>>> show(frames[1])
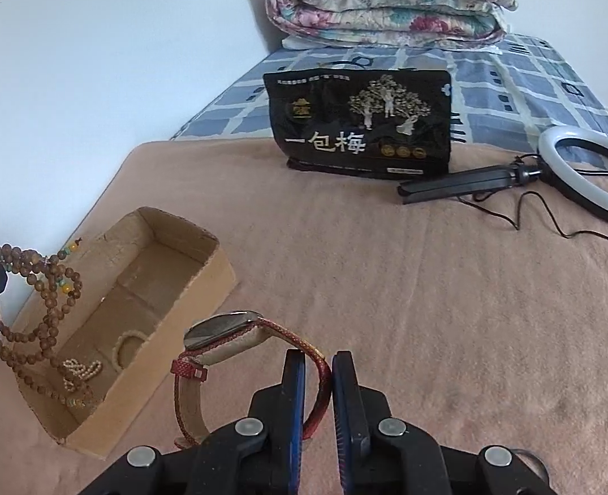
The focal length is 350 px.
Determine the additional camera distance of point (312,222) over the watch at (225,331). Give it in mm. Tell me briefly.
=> 303 millimetres more distance.
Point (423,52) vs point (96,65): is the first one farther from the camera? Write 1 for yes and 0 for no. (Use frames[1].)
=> 1
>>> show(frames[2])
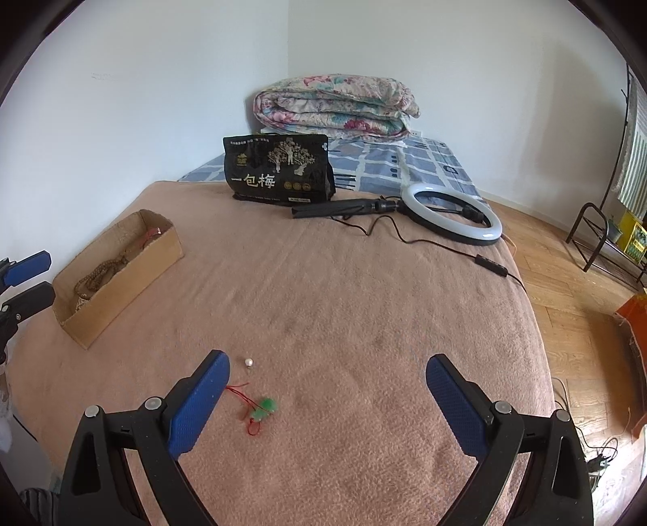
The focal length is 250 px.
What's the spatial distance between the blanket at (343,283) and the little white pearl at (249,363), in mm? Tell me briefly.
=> Estimated: 169 millimetres.
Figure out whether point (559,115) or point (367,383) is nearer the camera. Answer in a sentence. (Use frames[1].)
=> Pretty sure it's point (367,383).
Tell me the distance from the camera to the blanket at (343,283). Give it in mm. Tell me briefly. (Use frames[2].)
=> Close to 350 millimetres.
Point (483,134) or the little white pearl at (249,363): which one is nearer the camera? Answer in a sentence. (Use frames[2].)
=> Pretty sure it's the little white pearl at (249,363).
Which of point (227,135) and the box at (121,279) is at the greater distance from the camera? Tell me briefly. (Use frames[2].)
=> Looks like point (227,135).
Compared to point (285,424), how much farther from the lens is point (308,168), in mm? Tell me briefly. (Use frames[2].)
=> Roughly 227 millimetres farther from the camera.
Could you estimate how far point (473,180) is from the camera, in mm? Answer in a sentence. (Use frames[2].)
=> The camera is 1362 millimetres from point (473,180).
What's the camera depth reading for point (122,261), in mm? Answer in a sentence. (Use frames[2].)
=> Its depth is about 365 millimetres.
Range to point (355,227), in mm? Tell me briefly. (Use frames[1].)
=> About 407 millimetres.
